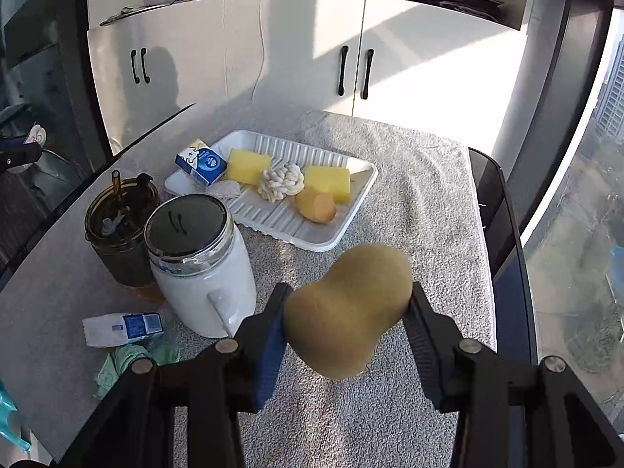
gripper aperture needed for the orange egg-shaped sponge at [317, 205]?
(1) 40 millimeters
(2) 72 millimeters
(1) 40 millimeters
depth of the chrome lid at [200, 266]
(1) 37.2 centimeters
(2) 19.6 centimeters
(2) 19.6 centimeters
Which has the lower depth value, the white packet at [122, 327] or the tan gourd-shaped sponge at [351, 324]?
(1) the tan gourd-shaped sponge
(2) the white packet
(1) the tan gourd-shaped sponge
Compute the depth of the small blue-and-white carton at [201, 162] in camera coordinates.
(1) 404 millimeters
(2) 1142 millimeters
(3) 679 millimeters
(1) 404 millimeters
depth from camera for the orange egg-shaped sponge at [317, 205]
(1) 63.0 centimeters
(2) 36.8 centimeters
(2) 36.8 centimeters
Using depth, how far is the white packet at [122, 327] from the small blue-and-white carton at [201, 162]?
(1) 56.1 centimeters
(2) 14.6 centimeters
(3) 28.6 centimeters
(3) 28.6 centimeters
